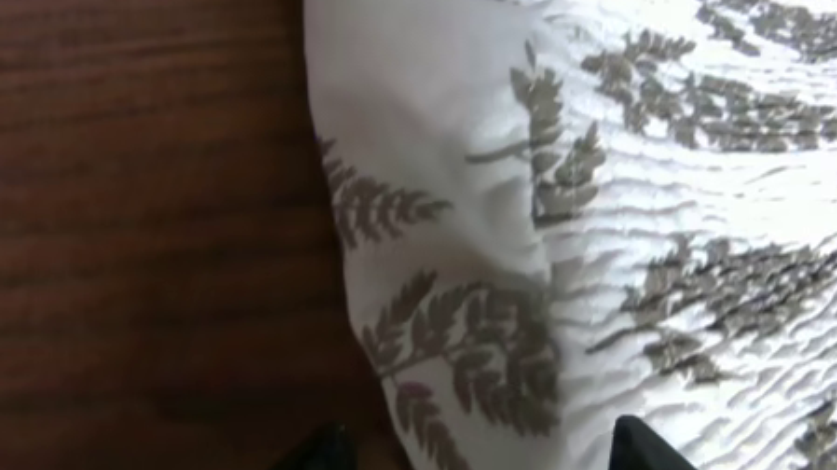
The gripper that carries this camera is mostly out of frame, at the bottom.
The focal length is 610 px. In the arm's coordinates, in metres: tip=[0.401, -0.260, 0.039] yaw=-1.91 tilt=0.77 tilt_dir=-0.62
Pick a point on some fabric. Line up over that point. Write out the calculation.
Fabric: at (798, 301)
Going straight down, the gripper lands at: (430, 438)
Offset right in the picture ≈ 0.100 m
Offset up in the picture ≈ 0.033 m
Picture right, in the arm's axes = (cos(yaw), sin(yaw)) = (cos(-1.91), sin(-1.91)) = (-0.333, -0.943)
Picture up, in the arm's axes = (-sin(yaw), cos(yaw)) = (0.943, -0.333)
Move = offset right × picture right + offset up × picture up = 0.100 × (-0.333, -0.943) + 0.033 × (0.943, -0.333) = (-0.002, -0.105) m
Goal = tip + move = (0.401, -0.260) + (-0.002, -0.105) = (0.399, -0.365) m
Length of the move = √((-0.002)² + (-0.105)²) = 0.105 m
Lined up to begin with (within 0.02 m)? 0.105 ≥ 0.02, so no
